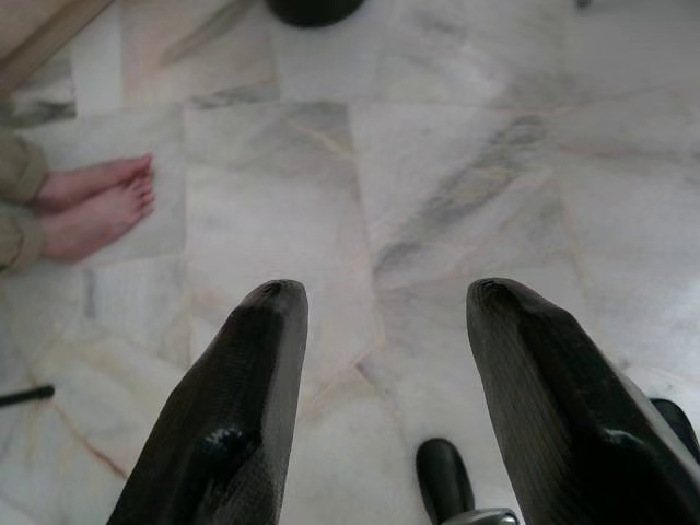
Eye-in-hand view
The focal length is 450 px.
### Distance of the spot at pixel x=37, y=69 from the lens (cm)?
91.4 cm

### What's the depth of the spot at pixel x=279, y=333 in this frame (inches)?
2.8 in

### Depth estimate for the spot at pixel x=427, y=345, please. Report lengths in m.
0.675 m

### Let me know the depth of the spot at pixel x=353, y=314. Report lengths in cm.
70.3 cm

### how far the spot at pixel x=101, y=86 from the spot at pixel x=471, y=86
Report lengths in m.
0.727 m

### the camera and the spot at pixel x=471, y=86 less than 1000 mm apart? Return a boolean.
True

